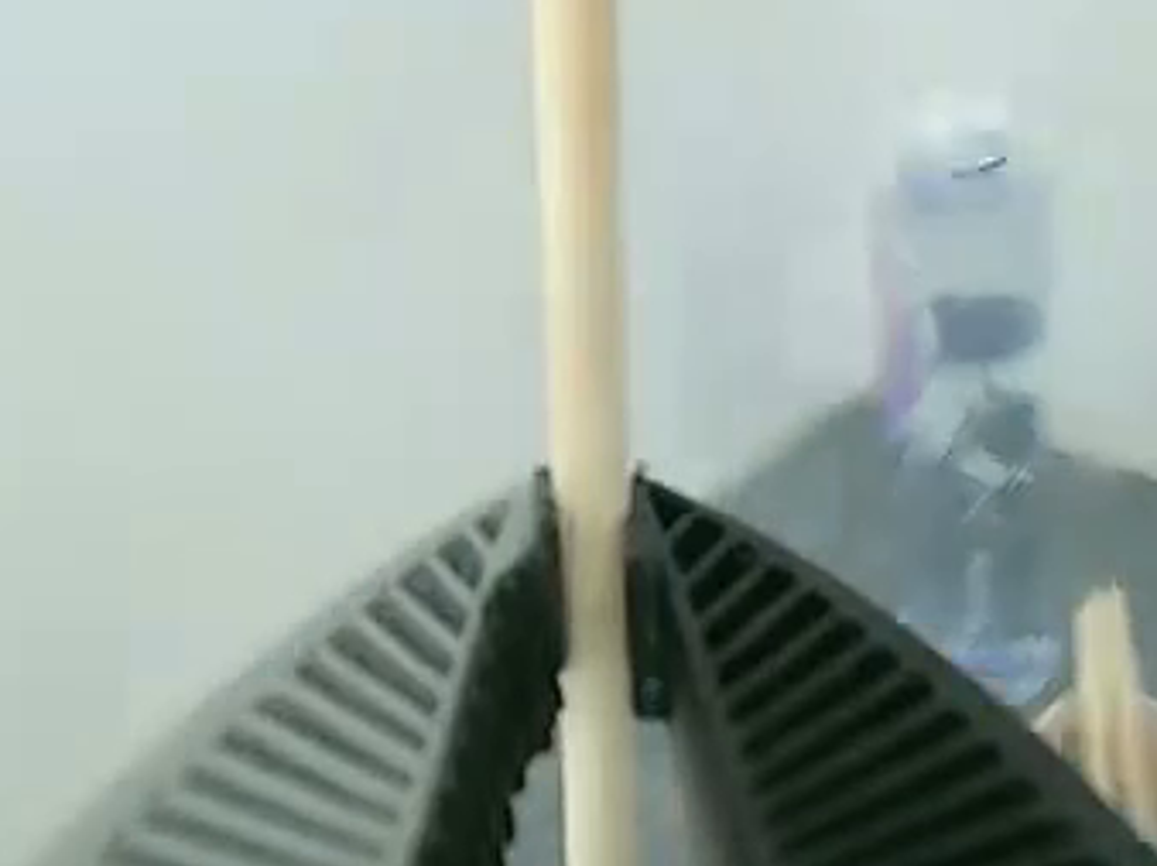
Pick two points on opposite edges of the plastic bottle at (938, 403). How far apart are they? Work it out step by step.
Physical size ~ 6.0 cm
Edges: (880, 405), (1037, 400)
Size in pixels = sqrt((1037 - 880)**2 + (405 - 400)**2) = 157 px
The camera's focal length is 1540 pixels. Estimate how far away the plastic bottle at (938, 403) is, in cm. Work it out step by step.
Depth = focal length * physical size / size in pixels = 1540 * 6.0 / 157 = 58.9 cm
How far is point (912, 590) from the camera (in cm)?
62.7
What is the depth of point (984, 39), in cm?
74.2
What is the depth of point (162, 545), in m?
0.56
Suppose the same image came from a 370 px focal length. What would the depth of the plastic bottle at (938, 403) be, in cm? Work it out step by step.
Depth = focal length * physical size / size in pixels = 370 * 6.0 / 157 = 14.1 cm
